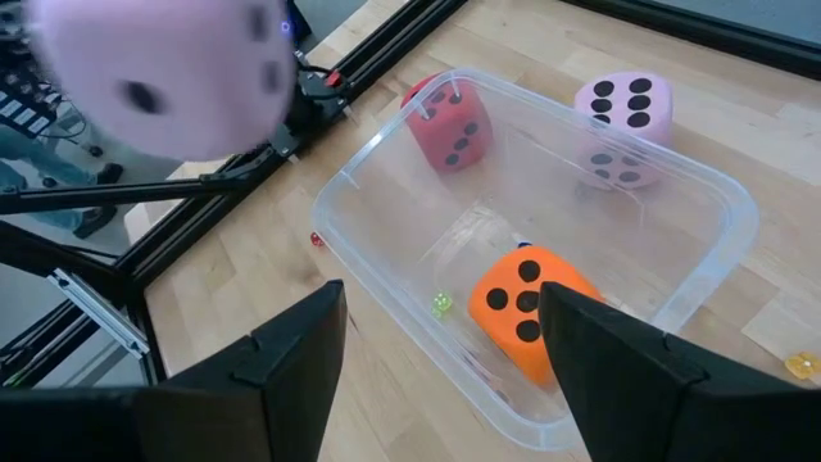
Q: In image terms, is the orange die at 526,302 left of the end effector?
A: No
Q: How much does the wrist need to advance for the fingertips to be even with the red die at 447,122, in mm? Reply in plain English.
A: The remaining forward travel before the fingers are even with the red die at 447,122 is 324 mm.
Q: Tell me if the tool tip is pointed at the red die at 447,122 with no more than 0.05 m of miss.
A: Yes
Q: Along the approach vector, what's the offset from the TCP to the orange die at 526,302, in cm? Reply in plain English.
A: The forward distance from the fingertips along the gripper's axis to the orange die at 526,302 is 17.3 cm.
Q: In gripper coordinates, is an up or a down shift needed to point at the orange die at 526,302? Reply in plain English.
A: In gripper coordinates, pointing straight at the orange die at 526,302 requires the gripper to move down.
